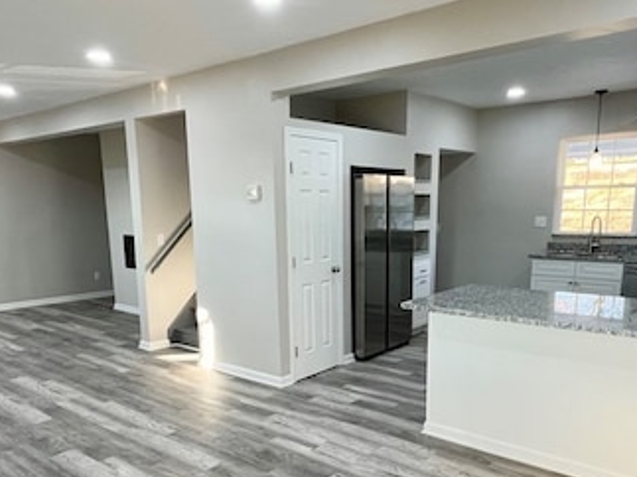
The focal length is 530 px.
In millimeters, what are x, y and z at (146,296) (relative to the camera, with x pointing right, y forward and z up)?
(-1855, 5663, -667)

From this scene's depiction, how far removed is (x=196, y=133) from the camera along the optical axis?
16.2 ft

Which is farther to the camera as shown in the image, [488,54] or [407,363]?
[407,363]

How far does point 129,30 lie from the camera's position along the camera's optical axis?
12.1 ft

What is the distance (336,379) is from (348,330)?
26.7 inches

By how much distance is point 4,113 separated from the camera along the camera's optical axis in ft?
22.2

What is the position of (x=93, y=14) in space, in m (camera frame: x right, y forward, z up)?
(-1.36, 3.42, 1.31)

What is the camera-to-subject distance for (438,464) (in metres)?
2.94

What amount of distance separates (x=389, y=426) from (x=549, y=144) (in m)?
4.47

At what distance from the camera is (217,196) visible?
4.83 meters

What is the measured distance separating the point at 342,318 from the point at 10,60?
3.47 metres

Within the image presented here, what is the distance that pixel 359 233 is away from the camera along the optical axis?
506 cm

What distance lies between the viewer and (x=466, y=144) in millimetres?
6826

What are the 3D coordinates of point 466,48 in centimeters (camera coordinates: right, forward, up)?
(84, 319, 105)

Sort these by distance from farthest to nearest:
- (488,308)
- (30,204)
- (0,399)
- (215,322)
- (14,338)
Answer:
1. (30,204)
2. (14,338)
3. (215,322)
4. (0,399)
5. (488,308)

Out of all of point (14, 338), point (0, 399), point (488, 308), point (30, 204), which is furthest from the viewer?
point (30, 204)

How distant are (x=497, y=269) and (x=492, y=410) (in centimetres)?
410

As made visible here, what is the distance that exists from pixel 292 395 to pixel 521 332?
78.7 inches

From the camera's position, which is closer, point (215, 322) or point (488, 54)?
point (488, 54)

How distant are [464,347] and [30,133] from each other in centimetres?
619

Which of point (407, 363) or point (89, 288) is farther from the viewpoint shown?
point (89, 288)

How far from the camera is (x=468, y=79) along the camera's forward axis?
5.27 m

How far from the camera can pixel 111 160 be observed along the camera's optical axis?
7.64 metres
